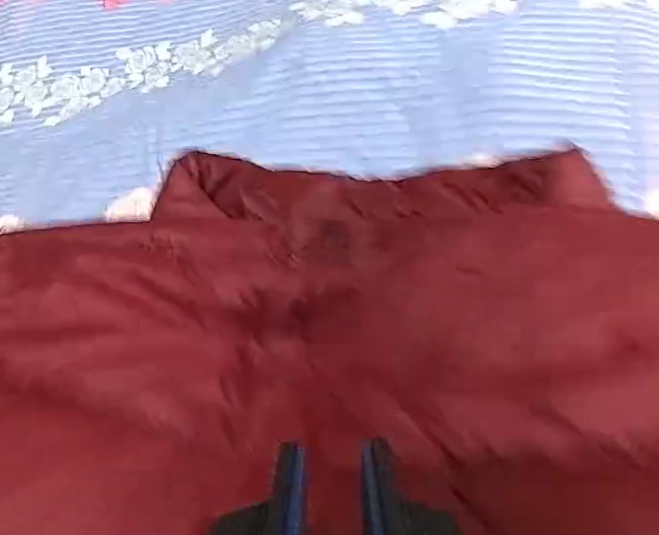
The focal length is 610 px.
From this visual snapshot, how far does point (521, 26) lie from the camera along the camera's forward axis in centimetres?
28.4

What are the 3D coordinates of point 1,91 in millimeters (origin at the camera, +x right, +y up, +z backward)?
(-264, 147, -427)

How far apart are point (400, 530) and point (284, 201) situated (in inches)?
6.71

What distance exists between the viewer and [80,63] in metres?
0.419

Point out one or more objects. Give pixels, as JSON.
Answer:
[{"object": "jacket", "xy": [627, 390]}]

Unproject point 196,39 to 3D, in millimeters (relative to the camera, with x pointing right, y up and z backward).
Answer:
(-91, 158, -393)

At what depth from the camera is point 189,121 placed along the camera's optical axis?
0.337 metres

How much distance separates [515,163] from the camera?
0.747ft

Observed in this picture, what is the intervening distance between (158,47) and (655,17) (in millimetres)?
323

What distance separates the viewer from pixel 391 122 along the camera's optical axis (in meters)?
0.285

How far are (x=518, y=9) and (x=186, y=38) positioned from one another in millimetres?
228

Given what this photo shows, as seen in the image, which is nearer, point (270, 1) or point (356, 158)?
point (356, 158)

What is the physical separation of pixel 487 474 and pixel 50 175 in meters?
0.330

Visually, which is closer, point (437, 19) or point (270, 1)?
point (437, 19)

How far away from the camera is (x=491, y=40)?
0.934 feet

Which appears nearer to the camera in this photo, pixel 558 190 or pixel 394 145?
pixel 558 190

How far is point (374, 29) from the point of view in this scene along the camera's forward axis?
0.321 metres

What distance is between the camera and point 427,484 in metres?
0.145
